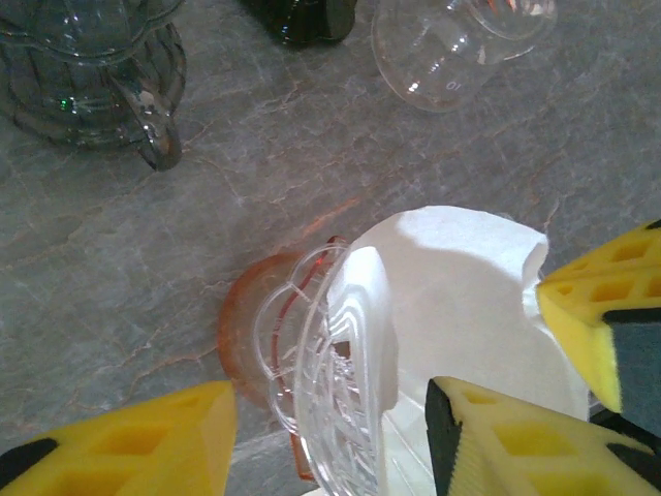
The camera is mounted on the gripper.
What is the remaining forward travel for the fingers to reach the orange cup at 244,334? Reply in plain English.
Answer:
Still 14.7 centimetres.
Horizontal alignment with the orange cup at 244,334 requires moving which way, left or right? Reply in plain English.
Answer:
Left, that's it.
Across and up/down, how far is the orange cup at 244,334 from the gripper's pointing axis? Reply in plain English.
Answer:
It's 5.7 centimetres left and 9.6 centimetres down in the gripper's frame.
